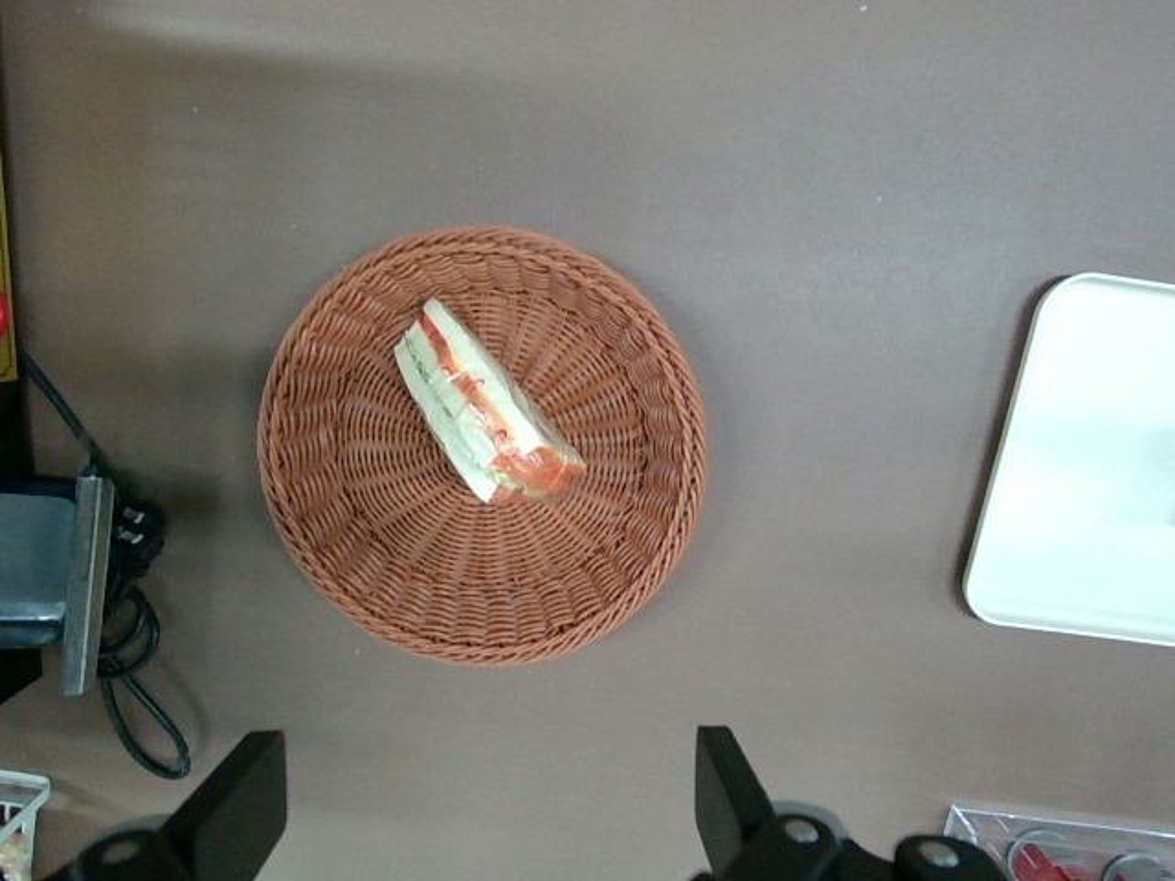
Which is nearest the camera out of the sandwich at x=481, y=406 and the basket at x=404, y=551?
the sandwich
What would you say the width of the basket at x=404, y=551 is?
28.8 cm
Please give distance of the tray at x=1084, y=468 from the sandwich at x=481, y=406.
44.8 cm
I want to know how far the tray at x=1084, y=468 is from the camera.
52.8 cm
